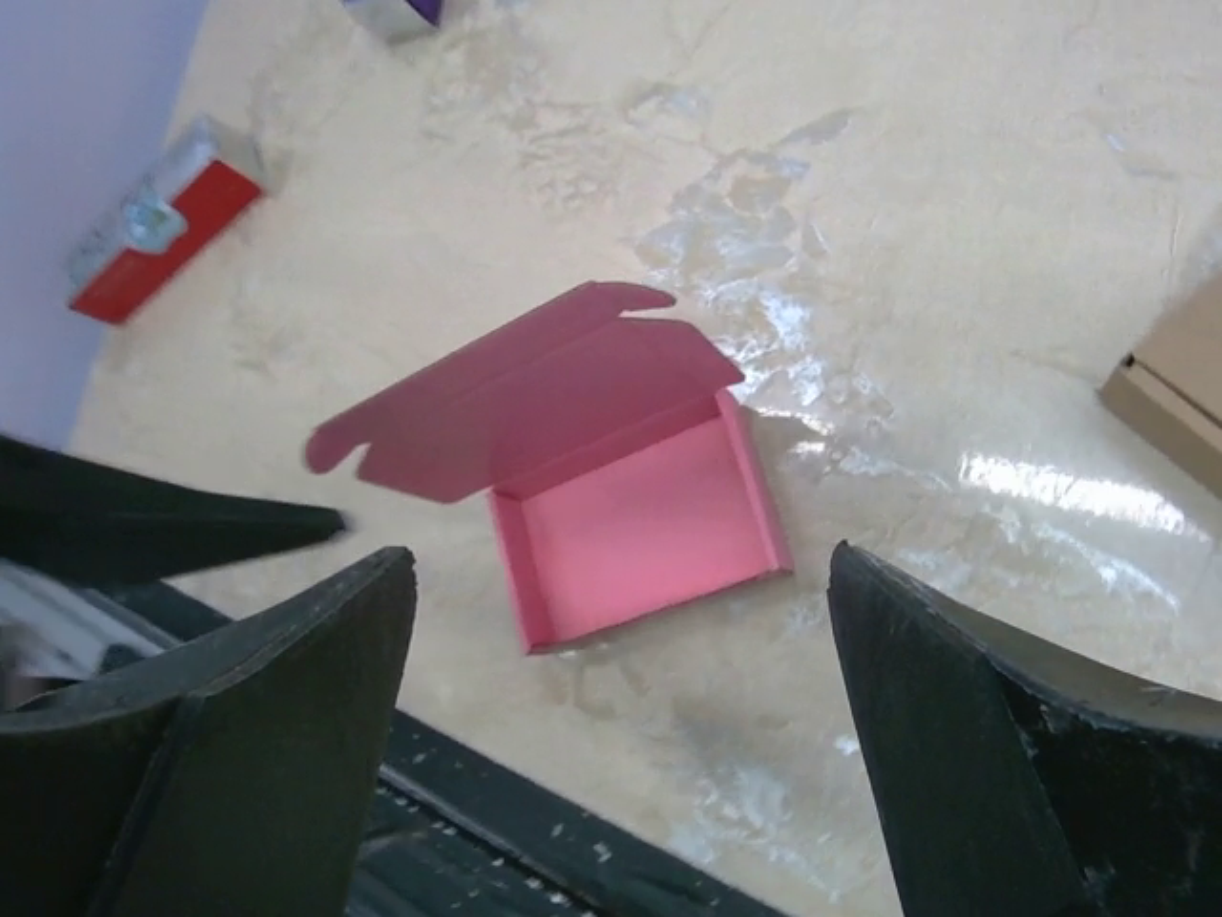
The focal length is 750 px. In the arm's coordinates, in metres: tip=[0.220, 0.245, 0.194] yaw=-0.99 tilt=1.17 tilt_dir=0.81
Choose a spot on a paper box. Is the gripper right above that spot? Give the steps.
Paper box: at (640, 505)
Going straight down, the gripper lands at: (838, 607)
Gap right in the picture ~ -0.088 m
Gap up in the picture ~ 0.050 m
Picture right, in the arm's axes = (cos(yaw), sin(yaw)) = (cos(-0.99), sin(-0.99)) = (0.549, -0.836)
Picture up, in the arm's axes = (-sin(yaw), cos(yaw)) = (0.836, 0.549)
Move = gap right * picture right + gap up * picture up = -0.088 * (0.549, -0.836) + 0.050 * (0.836, 0.549) = (-0.007, 0.101) m
Goal = tip + move = (0.220, 0.245) + (-0.007, 0.101) = (0.213, 0.346) m
Distance to move = sqrt((-0.007)**2 + 0.101**2) = 0.101 m
Lined up (within 0.02 m)? 0.101 >= 0.02, so no
